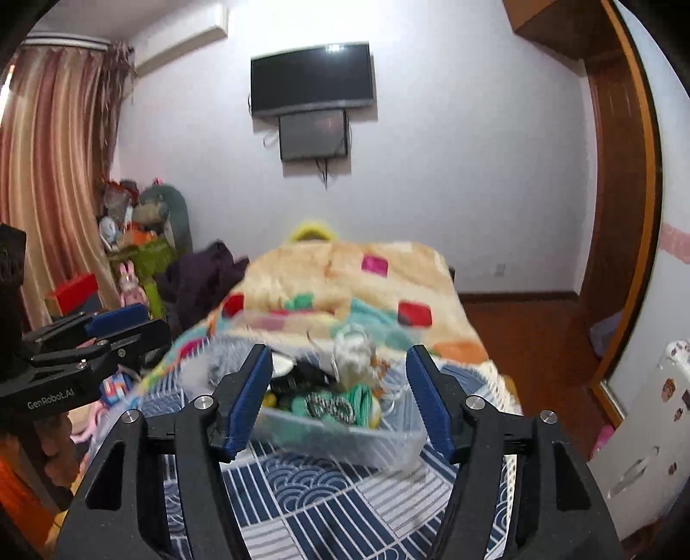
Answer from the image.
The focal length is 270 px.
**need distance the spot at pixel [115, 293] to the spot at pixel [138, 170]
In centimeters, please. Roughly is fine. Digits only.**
97

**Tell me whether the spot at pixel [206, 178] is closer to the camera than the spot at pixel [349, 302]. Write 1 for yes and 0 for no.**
0

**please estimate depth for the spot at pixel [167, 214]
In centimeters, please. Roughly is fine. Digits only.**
147

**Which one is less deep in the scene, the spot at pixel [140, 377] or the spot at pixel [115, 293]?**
spot at pixel [140, 377]

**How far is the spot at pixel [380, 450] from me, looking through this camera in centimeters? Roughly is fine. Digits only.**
20

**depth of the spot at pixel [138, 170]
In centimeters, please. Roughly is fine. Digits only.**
150

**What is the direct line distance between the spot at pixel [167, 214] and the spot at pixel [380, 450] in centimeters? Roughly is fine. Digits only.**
184

